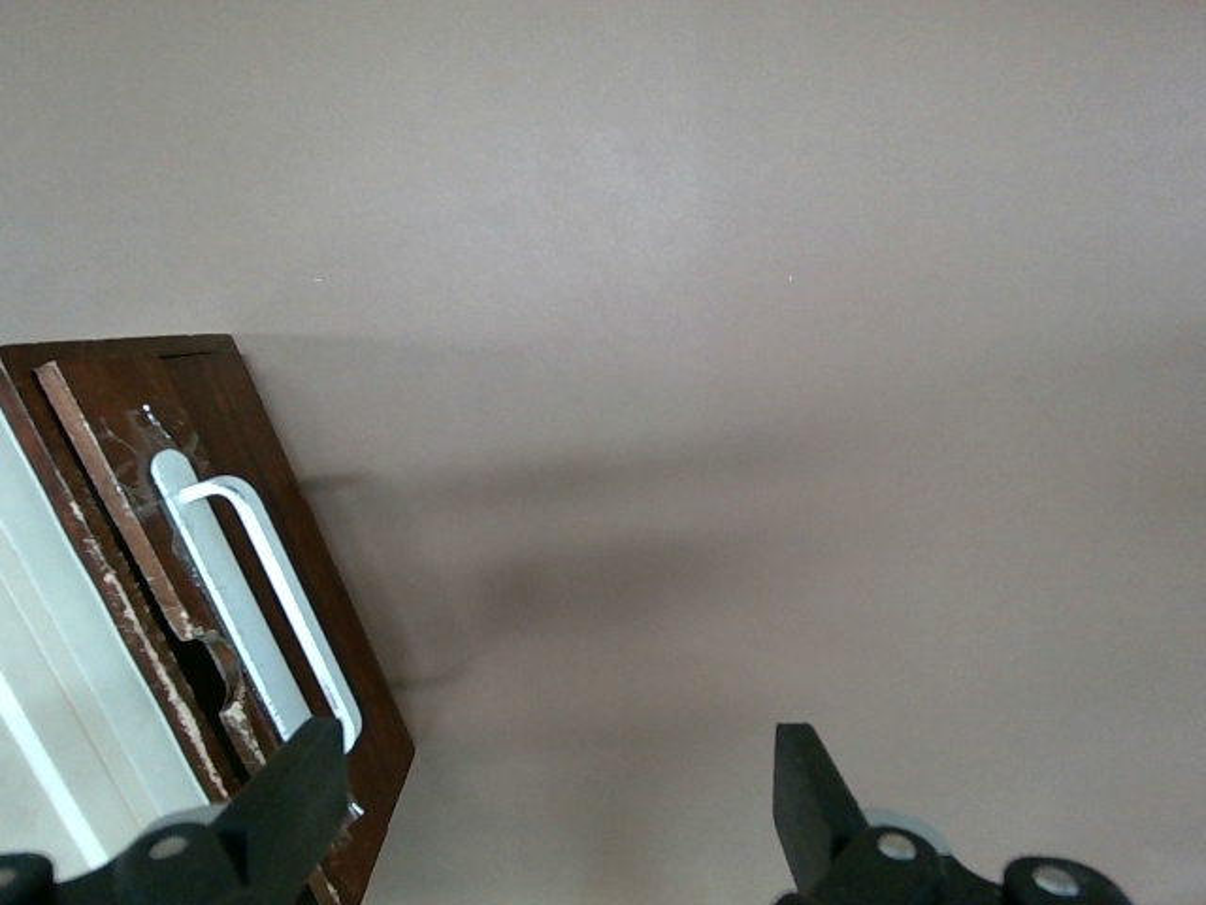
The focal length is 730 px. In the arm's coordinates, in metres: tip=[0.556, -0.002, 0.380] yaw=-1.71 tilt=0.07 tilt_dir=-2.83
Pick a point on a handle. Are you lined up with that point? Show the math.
Handle: pixel (298, 600)
Going straight down, the gripper lands at: (572, 415)
Gap right in the picture ≈ -0.147 m
Gap up in the picture ≈ -0.071 m
Picture right, in the arm's axes = (cos(yaw), sin(yaw)) = (cos(-1.71), sin(-1.71)) = (-0.139, -0.990)
Picture up, in the arm's axes = (-sin(yaw), cos(yaw)) = (0.990, -0.139)
Move = gap right * picture right + gap up * picture up = -0.147 * (-0.139, -0.990) + (-0.071) * (0.990, -0.139) = (-0.050, 0.155) m
Target = tip + move = (0.556, -0.002) + (-0.050, 0.155) = (0.506, 0.153) m
Length of the move = sqrt((-0.050)^2 + 0.155^2) = 0.163 m
Lined up (within 0.02 m)? 0.163 >= 0.02, so no
